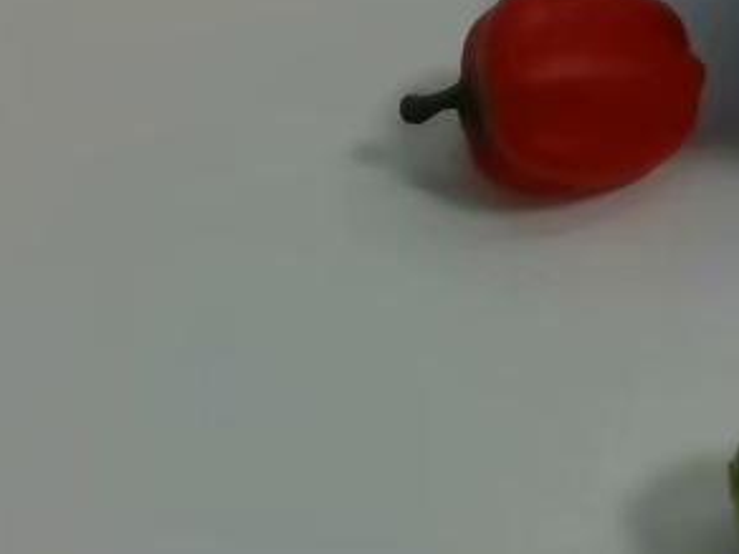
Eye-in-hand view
If you stretched a string from pixel (x=29, y=231) straight to pixel (x=211, y=378), how long would it be? Tell me briefly. -> Close to 92 millimetres.
quick check: pixel (x=484, y=99) or pixel (x=307, y=72) closer to cam? Tell me briefly. -> Pixel (x=484, y=99), I think.
Estimate depth: pixel (x=29, y=231). Answer in a sentence. -> That's 511 millimetres.
what is distance between pixel (x=160, y=163) and pixel (x=570, y=1)
Tell me briefly. -> 149 millimetres or so.
What's the depth to pixel (x=211, y=378)? Answer in a sentence. -> It's roughly 464 millimetres from the lens.
distance from pixel (x=484, y=99) to pixel (x=307, y=72)? Answer in a sentence. -> They're about 102 millimetres apart.
Say the depth of pixel (x=46, y=340). Tell me briefly. -> Roughly 477 millimetres.
